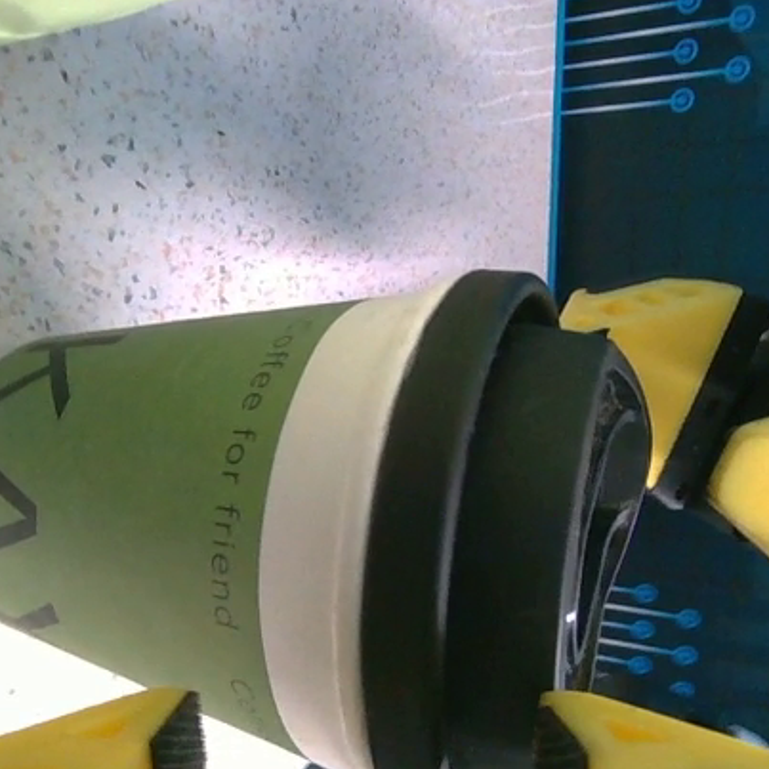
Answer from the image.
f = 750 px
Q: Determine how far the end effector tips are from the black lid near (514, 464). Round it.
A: That's about 0.04 meters.
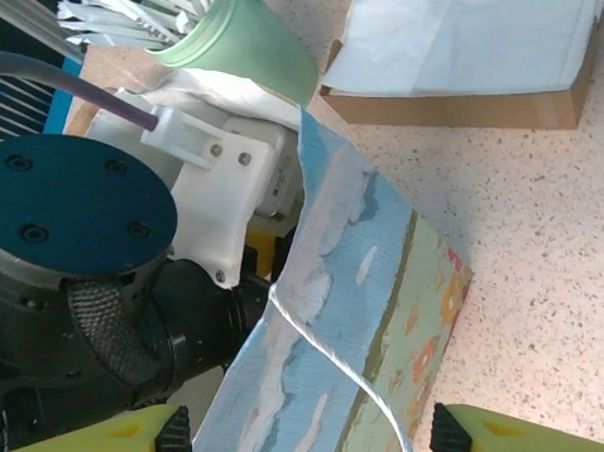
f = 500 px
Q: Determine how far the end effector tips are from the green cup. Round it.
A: That's about 0.41 meters.
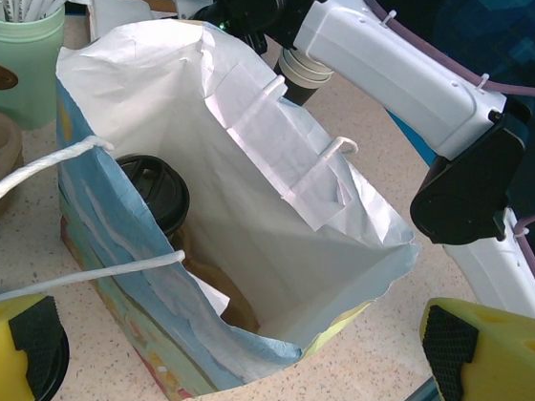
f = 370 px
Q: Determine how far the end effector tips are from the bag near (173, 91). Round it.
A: That's about 0.25 meters.
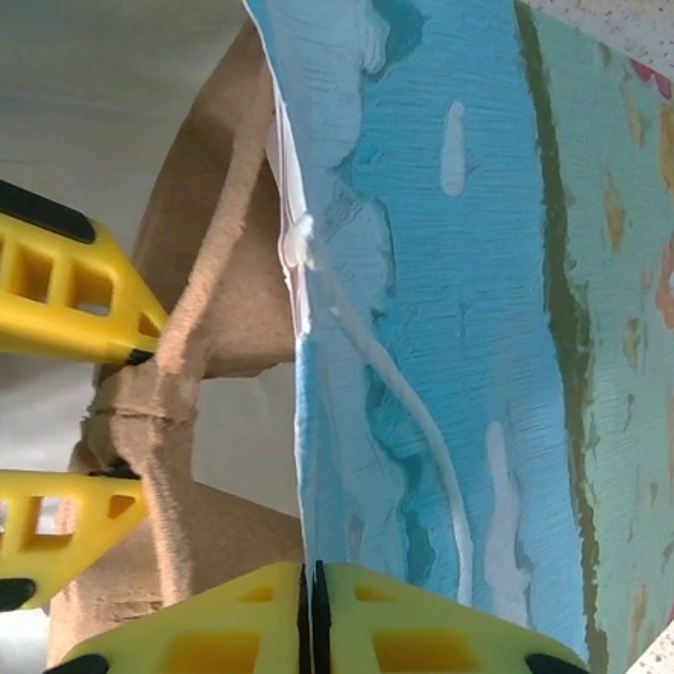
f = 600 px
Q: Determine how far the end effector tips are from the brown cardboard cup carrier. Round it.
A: That's about 0.06 meters.
